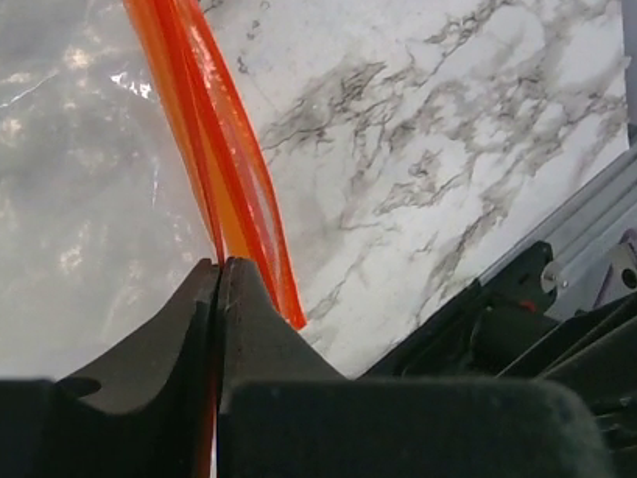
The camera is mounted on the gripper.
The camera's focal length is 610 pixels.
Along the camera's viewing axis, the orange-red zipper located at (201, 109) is 155 mm out.
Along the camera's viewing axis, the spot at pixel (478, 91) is 468 mm out.
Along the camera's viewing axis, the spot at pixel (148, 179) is 312 mm out.
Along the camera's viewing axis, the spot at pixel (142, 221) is 316 mm out.
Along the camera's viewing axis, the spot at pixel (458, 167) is 475 mm out.
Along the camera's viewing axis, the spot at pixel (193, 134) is 157 mm out.
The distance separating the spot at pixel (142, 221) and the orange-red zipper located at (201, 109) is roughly 175 mm.
